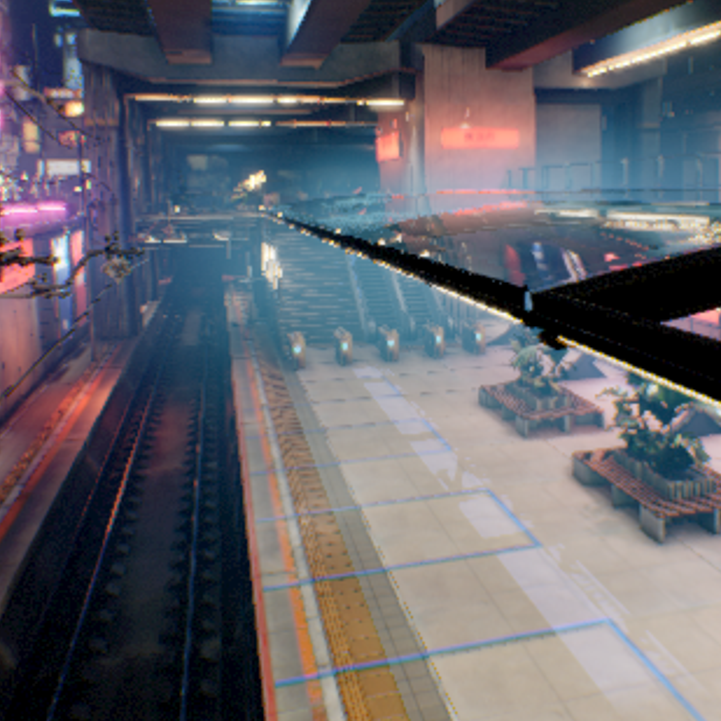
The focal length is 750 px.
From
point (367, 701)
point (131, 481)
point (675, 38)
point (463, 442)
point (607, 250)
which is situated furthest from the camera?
point (675, 38)

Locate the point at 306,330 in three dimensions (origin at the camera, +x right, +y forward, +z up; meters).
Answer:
(-2.51, 37.46, 1.67)

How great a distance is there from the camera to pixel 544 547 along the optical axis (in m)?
15.4

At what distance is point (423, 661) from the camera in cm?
1216

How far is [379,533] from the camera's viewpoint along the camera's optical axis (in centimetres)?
1650

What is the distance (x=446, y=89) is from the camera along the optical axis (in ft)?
129

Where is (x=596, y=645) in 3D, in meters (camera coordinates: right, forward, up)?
(3.82, 12.18, -4.49)

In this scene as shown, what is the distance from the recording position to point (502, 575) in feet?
47.5

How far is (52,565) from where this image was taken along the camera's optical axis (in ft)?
59.3

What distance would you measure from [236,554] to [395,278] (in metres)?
23.3

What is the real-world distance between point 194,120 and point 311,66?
16948mm

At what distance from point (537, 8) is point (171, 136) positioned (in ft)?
161

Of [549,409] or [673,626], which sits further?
[549,409]

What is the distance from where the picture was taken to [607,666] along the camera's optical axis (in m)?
11.7

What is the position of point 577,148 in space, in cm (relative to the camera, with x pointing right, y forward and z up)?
(1361, 4438, 1331)

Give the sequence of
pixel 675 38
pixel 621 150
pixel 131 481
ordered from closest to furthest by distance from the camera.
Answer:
1. pixel 131 481
2. pixel 675 38
3. pixel 621 150

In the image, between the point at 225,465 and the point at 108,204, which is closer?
the point at 225,465

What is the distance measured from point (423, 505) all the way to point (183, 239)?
105ft

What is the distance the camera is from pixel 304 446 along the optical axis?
22.2 m

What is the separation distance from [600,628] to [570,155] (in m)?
37.3

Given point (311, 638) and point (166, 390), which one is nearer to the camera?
point (311, 638)

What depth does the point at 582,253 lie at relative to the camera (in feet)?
88.9

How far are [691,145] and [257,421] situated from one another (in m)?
46.3
